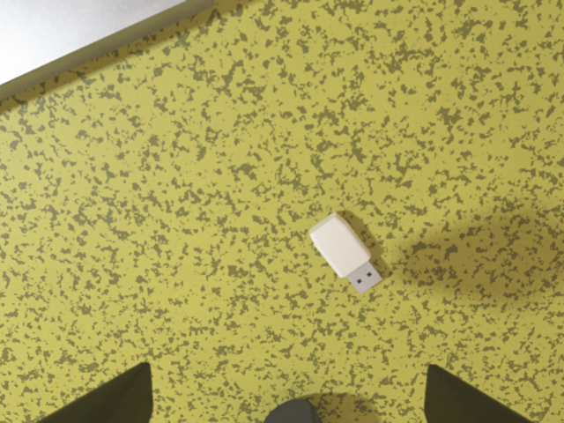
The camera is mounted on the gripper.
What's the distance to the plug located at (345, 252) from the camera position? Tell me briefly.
Measured from the camera, the plug located at (345, 252) is 0.194 m away.

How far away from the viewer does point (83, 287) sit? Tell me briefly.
Relative to the camera, point (83, 287) sits at a depth of 0.209 m.

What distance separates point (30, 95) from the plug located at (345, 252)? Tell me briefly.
Point (30, 95) and the plug located at (345, 252) sit about 0.143 m from each other.

